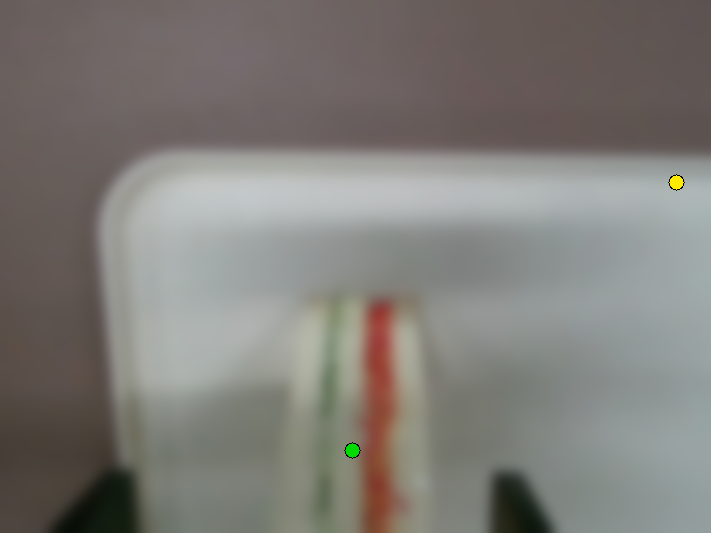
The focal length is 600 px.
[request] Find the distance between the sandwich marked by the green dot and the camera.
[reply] 20.8 centimeters
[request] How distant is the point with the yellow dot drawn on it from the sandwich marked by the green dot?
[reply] 17.7 centimeters
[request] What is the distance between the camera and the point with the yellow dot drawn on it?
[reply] 25.5 centimeters
